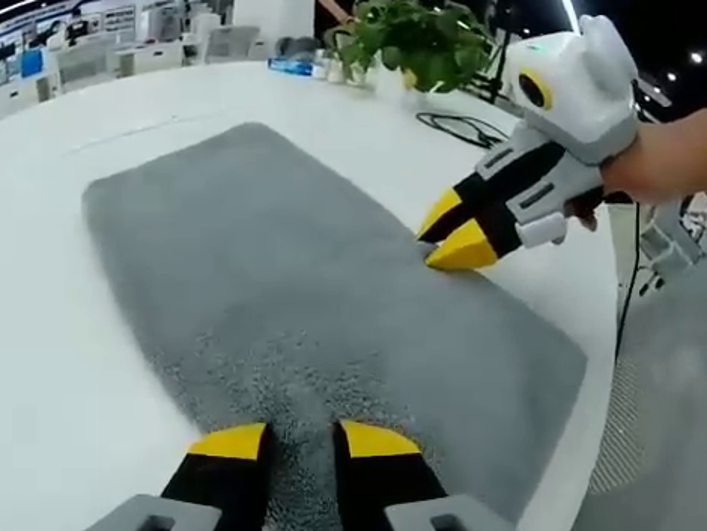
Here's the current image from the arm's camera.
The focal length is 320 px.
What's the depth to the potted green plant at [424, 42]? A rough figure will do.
approx. 0.55 meters

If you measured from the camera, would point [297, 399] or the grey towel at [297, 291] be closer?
point [297, 399]

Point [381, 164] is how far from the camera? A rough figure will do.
approx. 0.36 meters

